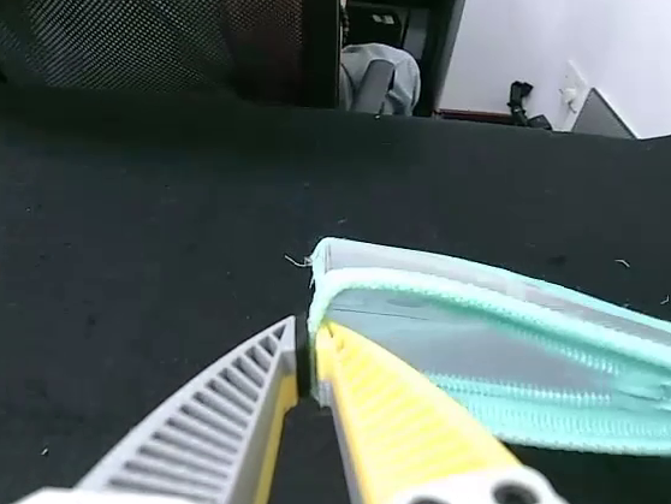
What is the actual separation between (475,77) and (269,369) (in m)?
1.42

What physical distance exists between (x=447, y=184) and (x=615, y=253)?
0.447 feet

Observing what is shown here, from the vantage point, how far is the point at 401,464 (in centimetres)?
8.8

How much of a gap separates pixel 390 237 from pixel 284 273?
83 mm

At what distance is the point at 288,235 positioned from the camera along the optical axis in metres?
0.40

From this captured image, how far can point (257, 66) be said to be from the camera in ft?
1.83

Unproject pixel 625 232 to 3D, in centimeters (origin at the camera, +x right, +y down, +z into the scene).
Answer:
(21.6, -1.4, 39.8)

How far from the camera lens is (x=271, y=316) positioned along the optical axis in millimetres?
341

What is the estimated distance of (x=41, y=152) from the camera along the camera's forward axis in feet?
1.57

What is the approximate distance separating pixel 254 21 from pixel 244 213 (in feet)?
0.70

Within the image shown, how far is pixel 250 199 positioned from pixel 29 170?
193mm

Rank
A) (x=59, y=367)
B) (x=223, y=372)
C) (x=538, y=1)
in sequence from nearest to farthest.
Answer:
(x=223, y=372)
(x=59, y=367)
(x=538, y=1)

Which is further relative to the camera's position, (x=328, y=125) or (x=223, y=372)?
(x=328, y=125)

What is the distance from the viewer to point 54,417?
0.29m

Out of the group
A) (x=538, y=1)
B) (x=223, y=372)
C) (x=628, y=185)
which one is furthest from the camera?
(x=538, y=1)

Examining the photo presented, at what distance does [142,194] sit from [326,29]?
23.8 centimetres

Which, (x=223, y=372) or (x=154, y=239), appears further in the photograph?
(x=154, y=239)

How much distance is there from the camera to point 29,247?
0.40 metres

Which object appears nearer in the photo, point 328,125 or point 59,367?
point 59,367

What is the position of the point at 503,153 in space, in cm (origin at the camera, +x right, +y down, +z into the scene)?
(14.8, -8.7, 47.2)

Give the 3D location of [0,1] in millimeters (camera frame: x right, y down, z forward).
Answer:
(-318, -238, 521)

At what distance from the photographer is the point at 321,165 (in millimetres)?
466

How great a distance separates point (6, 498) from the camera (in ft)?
0.85
